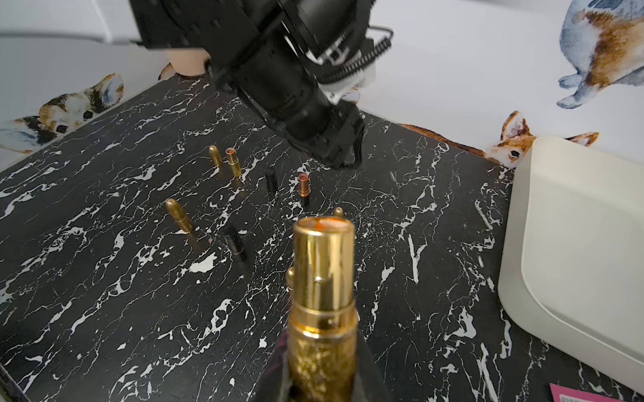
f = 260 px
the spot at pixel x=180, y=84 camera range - 0.68 m.
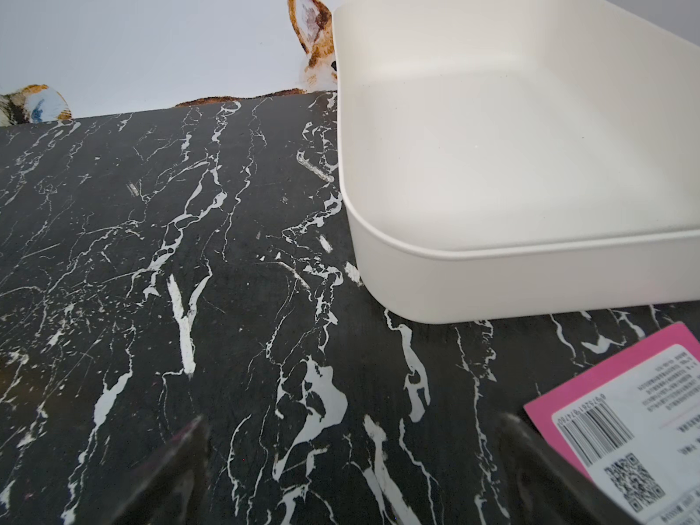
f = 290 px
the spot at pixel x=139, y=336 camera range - 0.20 m.
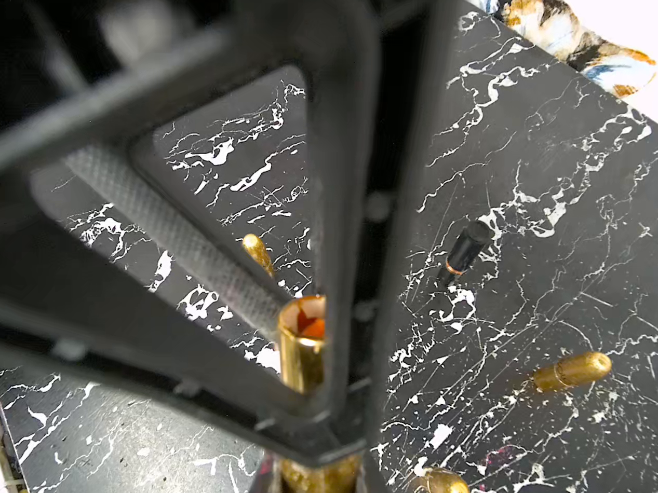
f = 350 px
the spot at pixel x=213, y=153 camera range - 0.41 m.
